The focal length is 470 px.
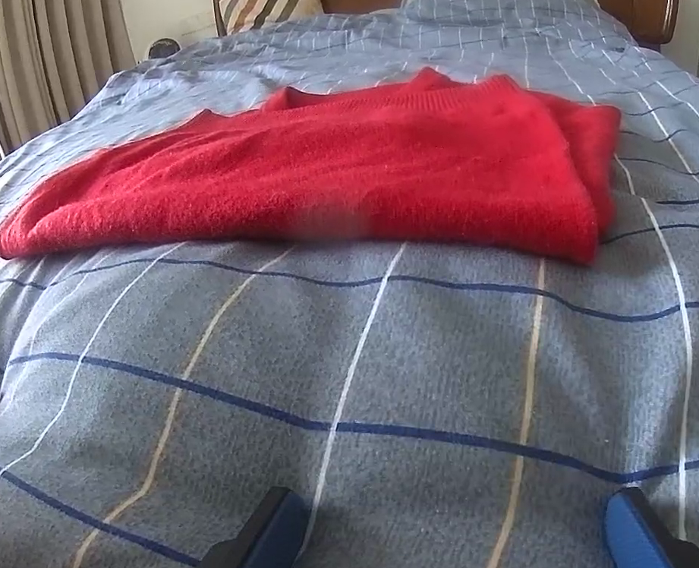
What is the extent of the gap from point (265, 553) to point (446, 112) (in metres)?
0.281

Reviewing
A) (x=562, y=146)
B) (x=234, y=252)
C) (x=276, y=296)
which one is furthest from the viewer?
(x=562, y=146)

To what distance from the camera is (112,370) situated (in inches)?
5.09

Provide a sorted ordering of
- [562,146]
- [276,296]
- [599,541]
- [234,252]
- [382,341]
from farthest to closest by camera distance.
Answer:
[562,146]
[234,252]
[276,296]
[382,341]
[599,541]

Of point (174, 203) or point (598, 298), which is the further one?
point (174, 203)

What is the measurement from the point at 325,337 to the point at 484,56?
63.9cm

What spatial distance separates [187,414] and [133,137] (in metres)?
0.502

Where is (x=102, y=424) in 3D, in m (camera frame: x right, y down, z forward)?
(-0.070, 0.034, 0.112)

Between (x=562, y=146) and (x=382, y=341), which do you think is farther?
(x=562, y=146)

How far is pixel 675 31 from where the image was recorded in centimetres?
133.5

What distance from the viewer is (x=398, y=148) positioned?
0.703 feet

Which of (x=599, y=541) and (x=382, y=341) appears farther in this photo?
(x=382, y=341)

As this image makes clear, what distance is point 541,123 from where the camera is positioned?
0.800 ft

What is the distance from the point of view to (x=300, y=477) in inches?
3.64

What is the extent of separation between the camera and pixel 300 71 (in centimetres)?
63.4

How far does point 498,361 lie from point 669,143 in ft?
0.824

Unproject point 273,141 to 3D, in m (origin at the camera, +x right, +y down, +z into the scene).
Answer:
(-0.041, -0.074, 0.233)

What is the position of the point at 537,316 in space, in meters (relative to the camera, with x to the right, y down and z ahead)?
(0.052, 0.008, 0.122)

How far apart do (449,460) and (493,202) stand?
0.101 meters

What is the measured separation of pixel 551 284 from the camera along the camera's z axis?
0.436ft

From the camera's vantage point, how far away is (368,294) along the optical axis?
0.455ft

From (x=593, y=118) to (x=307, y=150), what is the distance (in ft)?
0.539

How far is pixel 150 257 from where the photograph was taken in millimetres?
187
